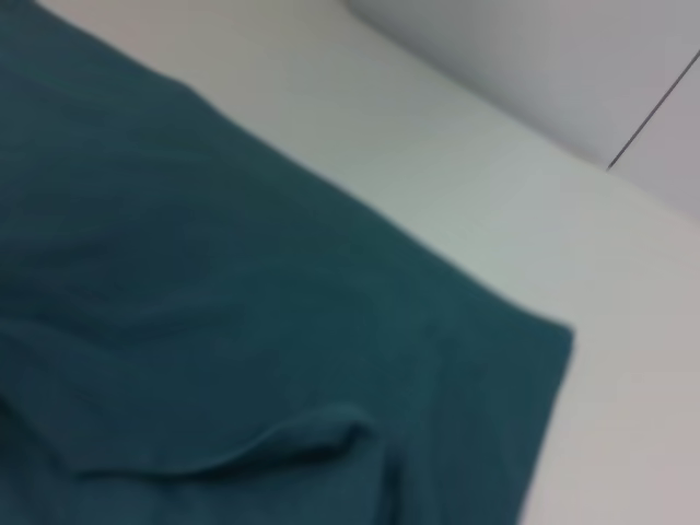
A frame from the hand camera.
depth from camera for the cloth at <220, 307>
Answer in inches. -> It's roughly 15.1 inches from the lens.
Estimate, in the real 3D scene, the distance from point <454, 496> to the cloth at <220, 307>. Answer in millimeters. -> They're about 165 millimeters apart.
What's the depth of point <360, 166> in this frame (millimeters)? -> About 574 millimeters.
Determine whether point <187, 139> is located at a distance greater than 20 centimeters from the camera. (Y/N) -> Y
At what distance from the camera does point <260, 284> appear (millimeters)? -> The depth is 412 millimeters.
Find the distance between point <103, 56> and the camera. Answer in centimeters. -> Approximately 53.3 centimeters.
